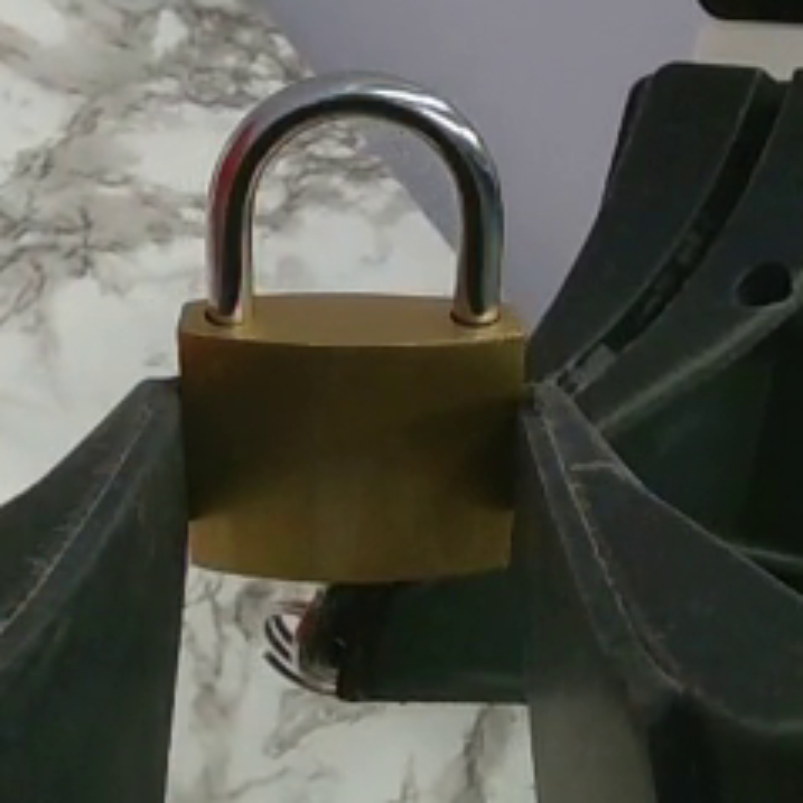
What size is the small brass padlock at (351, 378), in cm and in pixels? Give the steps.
Actual size ≈ 5.4 cm
Opposite edges: (351, 75), (351, 579)
Size in the image = 579 − 75 = 504 px
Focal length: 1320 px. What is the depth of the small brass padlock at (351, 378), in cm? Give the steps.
Depth = focal length × actual size / size in the image = 1320 × 5.4 / 504 = 14.1 cm
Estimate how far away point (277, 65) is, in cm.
74.5
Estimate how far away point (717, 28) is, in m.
0.256
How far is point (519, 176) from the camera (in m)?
0.775
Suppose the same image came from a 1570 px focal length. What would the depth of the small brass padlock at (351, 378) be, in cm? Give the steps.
Depth = focal length × actual size / size in the image = 1570 × 5.4 / 504 = 16.8 cm
